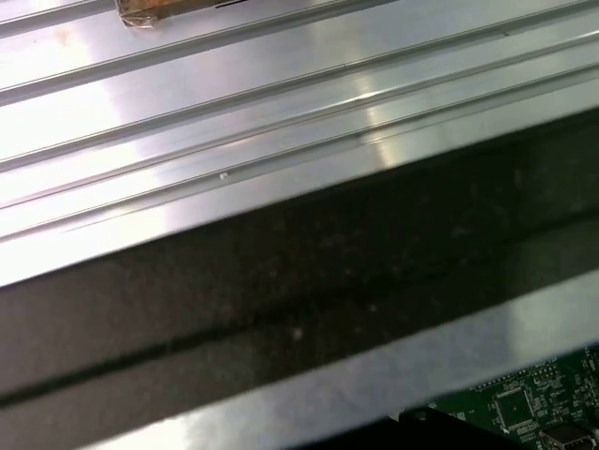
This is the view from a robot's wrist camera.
<question>how far away is the spot at <387, 82> from the spot at <432, 66>
(Unit: m) Reply in plain English.</question>
<answer>roughly 0.030 metres</answer>
<question>What's the camera's distance to the spot at <432, 66>? (Unit: m) Reply in plain English.</question>
<answer>0.220 metres.</answer>
<question>At what distance from the camera does the spot at <239, 178> appear? (Unit: m) Reply in plain English.</question>
<answer>The camera is 0.210 metres from the spot at <239, 178>.</answer>
<question>What depth would a depth sensor at the camera report for the spot at <402, 148>? (Unit: m) Reply in plain English.</question>
<answer>Roughly 0.217 metres from the viewpoint.</answer>
